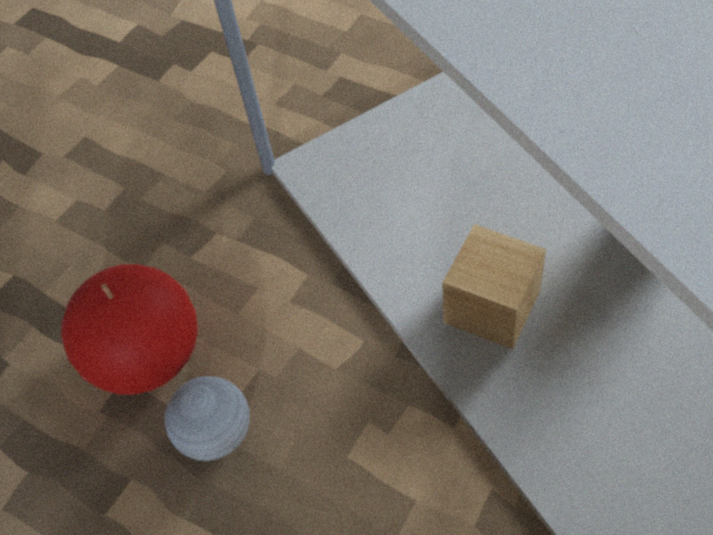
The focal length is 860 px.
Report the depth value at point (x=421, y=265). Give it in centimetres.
about 50.3 cm
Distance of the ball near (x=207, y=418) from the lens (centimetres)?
about 42.4 cm
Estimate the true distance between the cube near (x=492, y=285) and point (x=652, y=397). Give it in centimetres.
about 10.1 cm
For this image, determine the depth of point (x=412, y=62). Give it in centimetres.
about 60.9 cm
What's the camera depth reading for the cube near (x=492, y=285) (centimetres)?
about 44.2 cm
